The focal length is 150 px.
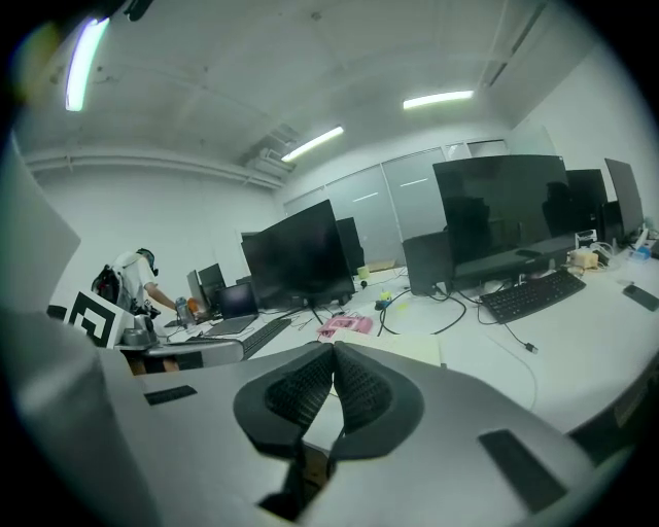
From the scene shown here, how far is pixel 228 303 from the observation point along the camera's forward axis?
3.153ft

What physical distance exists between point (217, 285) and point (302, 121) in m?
3.33

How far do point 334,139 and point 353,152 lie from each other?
610mm

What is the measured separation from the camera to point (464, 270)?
41.5cm

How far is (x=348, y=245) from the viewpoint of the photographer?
116.3 centimetres

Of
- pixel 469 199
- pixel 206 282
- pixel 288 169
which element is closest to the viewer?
pixel 469 199

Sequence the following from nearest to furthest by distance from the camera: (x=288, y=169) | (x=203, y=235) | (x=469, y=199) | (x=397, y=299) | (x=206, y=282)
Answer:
(x=469, y=199) → (x=397, y=299) → (x=206, y=282) → (x=203, y=235) → (x=288, y=169)

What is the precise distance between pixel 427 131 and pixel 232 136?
3.81 metres

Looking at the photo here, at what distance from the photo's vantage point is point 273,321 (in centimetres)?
74.7

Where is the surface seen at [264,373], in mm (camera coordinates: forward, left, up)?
(60, 31, -50)

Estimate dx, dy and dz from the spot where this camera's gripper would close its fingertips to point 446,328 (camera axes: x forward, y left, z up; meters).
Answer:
(0.269, -0.339, -0.134)

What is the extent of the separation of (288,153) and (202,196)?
1775mm

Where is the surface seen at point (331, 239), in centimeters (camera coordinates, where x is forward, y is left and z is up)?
(58.7, 0.3, 9.6)

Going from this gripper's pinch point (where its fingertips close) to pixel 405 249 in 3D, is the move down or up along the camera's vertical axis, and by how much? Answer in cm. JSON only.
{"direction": "up", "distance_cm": 11.4}

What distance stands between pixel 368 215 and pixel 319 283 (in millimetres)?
2753

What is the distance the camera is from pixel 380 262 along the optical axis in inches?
121.47

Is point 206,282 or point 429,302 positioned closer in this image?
point 429,302

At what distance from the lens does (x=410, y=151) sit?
2496 millimetres

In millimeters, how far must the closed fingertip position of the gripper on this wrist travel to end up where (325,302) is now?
742

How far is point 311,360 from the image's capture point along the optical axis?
7.9cm

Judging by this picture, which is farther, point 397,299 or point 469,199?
point 397,299

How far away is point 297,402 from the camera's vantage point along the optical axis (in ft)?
0.21

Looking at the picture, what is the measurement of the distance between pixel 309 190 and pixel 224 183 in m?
1.87

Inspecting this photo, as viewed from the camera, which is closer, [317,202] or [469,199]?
[469,199]

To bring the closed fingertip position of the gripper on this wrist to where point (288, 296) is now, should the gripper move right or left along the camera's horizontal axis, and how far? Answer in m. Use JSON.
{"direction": "left", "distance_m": 0.214}

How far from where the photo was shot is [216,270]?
1551 mm

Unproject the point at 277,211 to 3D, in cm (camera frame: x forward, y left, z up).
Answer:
(388.7, 143.2, 140.4)
